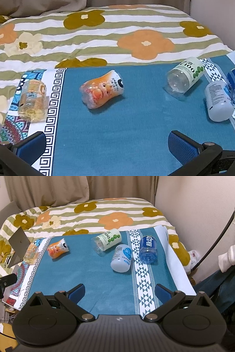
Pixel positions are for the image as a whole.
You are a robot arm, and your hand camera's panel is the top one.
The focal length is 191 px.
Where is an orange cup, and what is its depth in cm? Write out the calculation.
Location: (102, 89)
Endpoints: (82, 99), (122, 81)
Size in pixels = √((122 - 82)² + (99 - 81)²) = 44 px
True size ≈ 9.3 cm
Distance from the camera = focal length × true size / size in pixels = 191 × 9.3 / 44 = 40.4 cm
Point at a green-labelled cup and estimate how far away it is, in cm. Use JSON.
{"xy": [186, 78], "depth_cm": 39.7}
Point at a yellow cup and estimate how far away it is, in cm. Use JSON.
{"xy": [33, 100], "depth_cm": 36.3}
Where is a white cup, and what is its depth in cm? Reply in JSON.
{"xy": [219, 101], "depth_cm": 33.9}
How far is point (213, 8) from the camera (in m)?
1.094
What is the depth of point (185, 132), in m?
0.357
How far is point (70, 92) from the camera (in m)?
0.451
